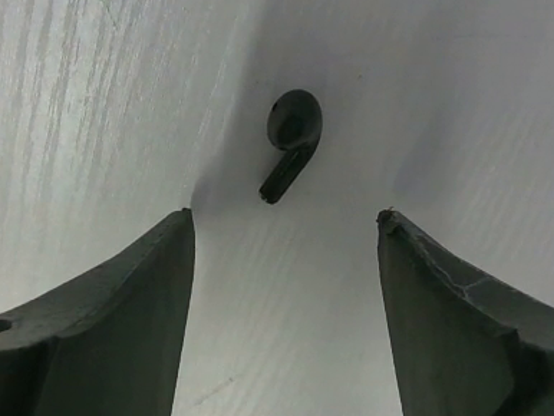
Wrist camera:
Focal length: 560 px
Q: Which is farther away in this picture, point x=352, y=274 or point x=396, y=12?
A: Point x=352, y=274.
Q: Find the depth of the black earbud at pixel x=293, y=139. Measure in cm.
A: 13.7 cm.
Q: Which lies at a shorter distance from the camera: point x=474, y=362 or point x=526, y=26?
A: Point x=474, y=362.
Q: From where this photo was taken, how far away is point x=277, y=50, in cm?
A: 13.8 cm.
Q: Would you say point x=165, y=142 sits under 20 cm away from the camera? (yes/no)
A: Yes.
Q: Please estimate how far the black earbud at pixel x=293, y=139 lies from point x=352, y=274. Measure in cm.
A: 5.0 cm.
